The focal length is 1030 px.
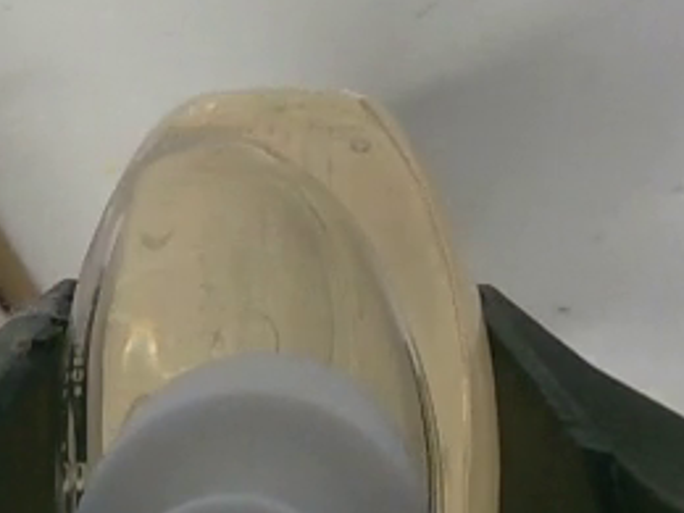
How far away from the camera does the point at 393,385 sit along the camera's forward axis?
11.7 cm

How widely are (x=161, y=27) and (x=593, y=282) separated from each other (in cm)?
17.3

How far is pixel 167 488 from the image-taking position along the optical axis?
92 millimetres

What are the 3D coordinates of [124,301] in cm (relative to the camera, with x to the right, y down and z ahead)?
(-2.5, 0.5, 11.7)

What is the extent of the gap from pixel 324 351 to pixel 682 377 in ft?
0.771

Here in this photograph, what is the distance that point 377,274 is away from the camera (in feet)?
0.401

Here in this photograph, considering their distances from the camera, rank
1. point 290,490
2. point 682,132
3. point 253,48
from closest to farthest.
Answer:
point 290,490, point 682,132, point 253,48

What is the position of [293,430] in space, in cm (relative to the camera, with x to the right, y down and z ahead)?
(-0.5, 1.6, 9.4)

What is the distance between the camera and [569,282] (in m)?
0.328

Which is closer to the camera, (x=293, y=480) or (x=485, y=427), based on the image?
(x=293, y=480)

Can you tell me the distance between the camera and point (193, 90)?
0.362 m

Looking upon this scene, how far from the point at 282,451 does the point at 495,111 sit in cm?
25.0

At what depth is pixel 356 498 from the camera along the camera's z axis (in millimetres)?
92

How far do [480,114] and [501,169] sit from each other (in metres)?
0.019

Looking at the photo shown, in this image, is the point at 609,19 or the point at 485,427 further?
the point at 609,19

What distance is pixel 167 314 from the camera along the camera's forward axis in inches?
4.50

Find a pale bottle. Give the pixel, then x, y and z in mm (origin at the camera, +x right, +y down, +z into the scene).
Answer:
(264, 238), at (-9, -2, 118)

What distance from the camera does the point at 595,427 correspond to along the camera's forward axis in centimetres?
9.6
